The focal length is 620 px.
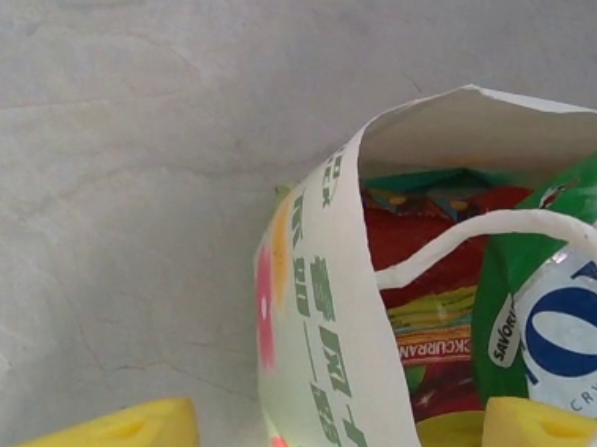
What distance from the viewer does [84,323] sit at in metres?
0.362

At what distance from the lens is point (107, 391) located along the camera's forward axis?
1.186 feet

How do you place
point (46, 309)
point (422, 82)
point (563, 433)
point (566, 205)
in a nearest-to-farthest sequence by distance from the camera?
1. point (563, 433)
2. point (566, 205)
3. point (46, 309)
4. point (422, 82)

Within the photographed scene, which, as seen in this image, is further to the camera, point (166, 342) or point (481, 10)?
point (481, 10)

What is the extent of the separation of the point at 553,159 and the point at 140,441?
7.82 inches

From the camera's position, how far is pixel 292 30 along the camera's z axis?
42.5 centimetres

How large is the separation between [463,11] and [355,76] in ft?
0.378

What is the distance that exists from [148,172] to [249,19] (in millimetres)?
126

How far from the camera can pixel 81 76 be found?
1.238ft

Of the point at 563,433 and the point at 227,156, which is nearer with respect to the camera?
the point at 563,433

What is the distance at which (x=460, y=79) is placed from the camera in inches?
18.28

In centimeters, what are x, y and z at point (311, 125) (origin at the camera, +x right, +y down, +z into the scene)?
(0.9, -6.7, 42.0)

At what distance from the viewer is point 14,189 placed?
1.178 feet

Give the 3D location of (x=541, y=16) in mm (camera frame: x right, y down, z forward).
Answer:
(203, -173, 498)

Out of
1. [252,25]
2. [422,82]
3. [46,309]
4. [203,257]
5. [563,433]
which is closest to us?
[563,433]

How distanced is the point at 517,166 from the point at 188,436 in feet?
0.635

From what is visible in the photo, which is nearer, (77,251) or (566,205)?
(566,205)

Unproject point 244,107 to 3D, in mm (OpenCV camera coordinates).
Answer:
(-35, -76, 407)

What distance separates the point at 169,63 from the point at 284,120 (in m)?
0.082

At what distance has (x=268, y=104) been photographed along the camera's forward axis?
41.2 centimetres

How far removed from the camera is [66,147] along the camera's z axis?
0.370 m

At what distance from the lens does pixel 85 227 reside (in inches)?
14.49

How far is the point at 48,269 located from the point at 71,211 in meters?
0.035
